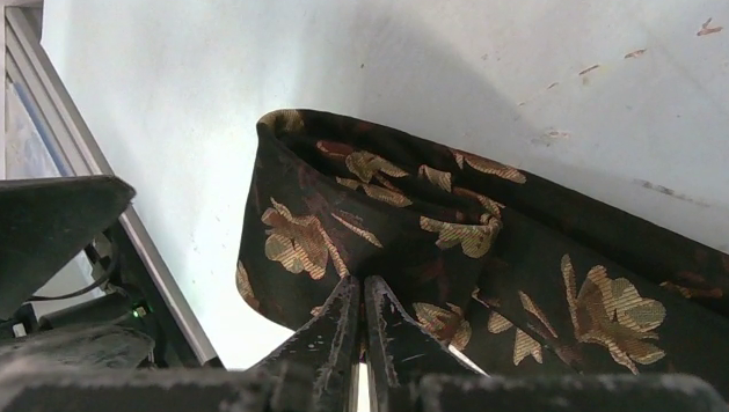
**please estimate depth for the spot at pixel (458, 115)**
16.1 centimetres

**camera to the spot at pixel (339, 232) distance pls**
14.2 centimetres

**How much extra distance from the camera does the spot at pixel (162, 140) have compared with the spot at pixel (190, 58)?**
4.0 centimetres

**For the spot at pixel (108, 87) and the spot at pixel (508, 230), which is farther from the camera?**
the spot at pixel (108, 87)

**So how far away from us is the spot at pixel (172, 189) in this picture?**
30.5 centimetres

